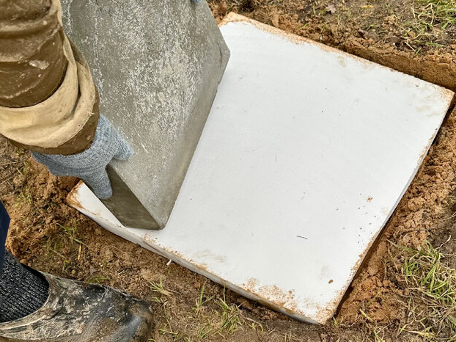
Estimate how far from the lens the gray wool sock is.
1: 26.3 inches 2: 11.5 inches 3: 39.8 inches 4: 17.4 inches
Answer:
3
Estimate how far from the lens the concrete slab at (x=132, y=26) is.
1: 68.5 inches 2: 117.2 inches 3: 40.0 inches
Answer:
3
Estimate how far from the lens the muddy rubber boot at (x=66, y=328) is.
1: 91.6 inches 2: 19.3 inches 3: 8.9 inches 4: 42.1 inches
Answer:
4
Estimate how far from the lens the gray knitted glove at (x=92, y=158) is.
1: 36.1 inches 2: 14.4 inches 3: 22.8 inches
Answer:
1
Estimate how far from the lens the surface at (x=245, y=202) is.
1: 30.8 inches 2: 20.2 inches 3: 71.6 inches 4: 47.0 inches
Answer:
4
